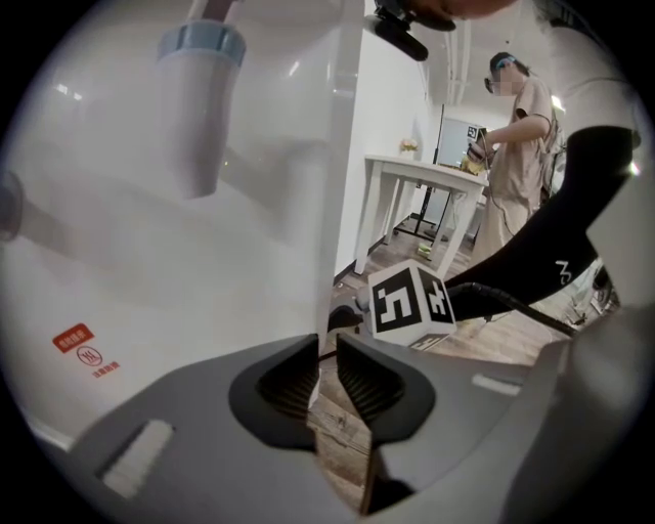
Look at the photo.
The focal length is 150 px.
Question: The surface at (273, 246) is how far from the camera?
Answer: Around 10.8 centimeters.

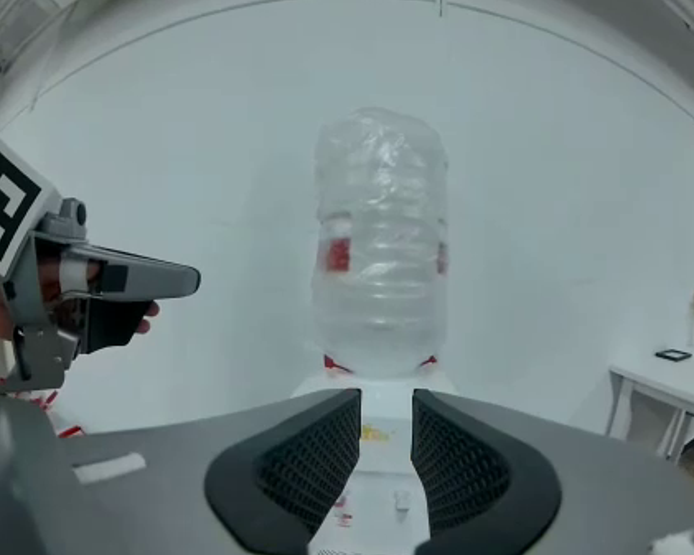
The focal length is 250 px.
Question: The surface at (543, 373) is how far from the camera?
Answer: Around 58.5 centimeters.

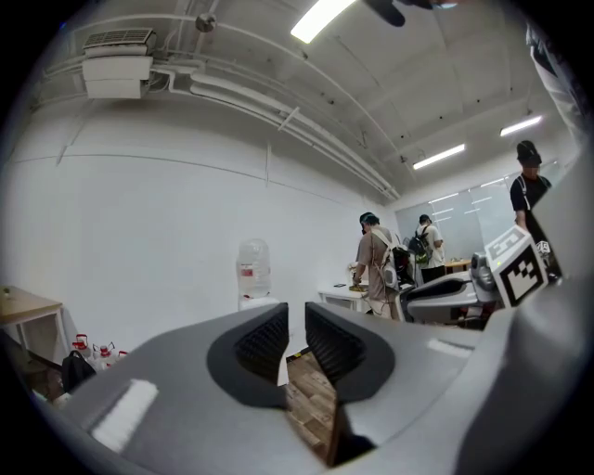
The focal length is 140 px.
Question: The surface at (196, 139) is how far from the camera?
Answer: Around 114.0 centimeters.

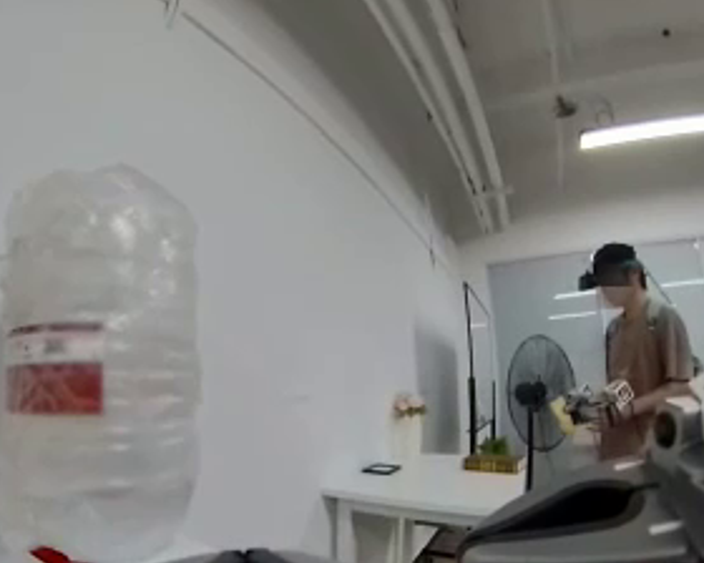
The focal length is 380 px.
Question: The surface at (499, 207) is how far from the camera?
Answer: Around 366.1 centimeters.

